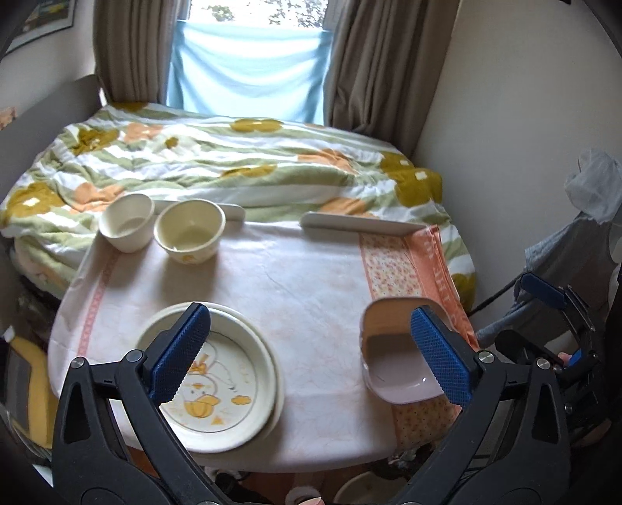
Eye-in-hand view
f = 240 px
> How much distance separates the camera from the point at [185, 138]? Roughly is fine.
About 97 cm.
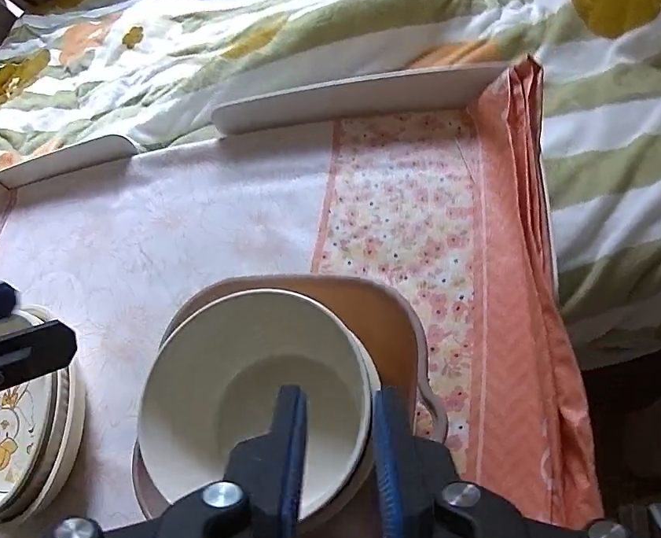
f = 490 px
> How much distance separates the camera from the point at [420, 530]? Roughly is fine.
About 7 cm.
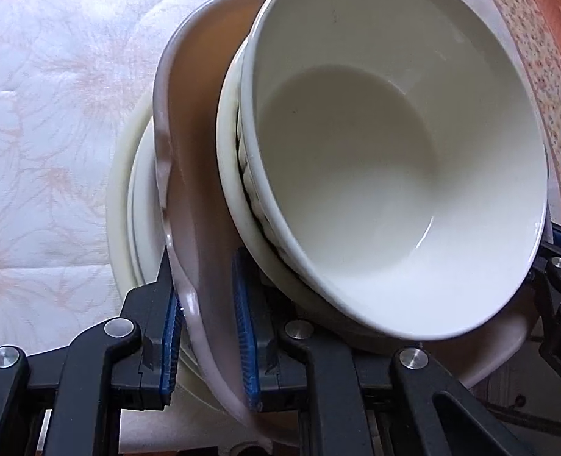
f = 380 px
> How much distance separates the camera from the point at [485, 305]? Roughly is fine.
About 10 cm.
